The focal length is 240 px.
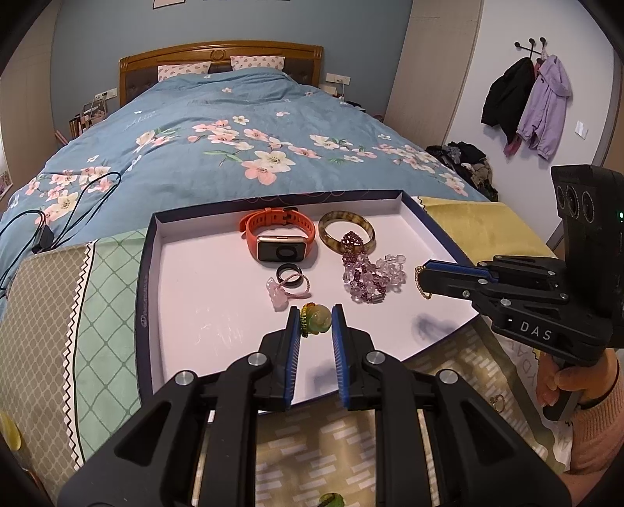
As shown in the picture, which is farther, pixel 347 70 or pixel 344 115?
pixel 347 70

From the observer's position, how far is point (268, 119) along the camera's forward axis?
0.813 metres

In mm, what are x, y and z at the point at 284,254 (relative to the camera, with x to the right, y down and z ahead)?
(-27, 3, 209)

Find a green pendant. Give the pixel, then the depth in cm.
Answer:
(316, 320), 12.3 cm

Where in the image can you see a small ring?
(497, 402)

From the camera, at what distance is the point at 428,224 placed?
0.884 feet

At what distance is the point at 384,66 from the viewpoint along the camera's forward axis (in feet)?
6.166

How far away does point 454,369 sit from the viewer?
0.529ft

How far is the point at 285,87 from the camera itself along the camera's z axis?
1.388m

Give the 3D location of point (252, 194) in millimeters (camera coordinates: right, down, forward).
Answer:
(-110, -102, 411)

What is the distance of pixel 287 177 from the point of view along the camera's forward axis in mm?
459

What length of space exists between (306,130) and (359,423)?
2.978 ft

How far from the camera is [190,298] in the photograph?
0.566 feet

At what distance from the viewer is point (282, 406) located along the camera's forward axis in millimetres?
67

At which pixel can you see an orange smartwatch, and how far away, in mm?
(279,238), 201 mm

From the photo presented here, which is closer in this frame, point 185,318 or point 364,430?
point 364,430

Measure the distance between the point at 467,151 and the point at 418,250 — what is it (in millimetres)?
1620

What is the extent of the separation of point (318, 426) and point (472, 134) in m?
2.044

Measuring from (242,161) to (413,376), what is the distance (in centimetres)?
47.9

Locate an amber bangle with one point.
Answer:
[327,242]

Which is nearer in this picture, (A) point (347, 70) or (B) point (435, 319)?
(B) point (435, 319)

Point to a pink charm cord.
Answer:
[279, 295]

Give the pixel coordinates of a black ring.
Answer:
(289, 271)
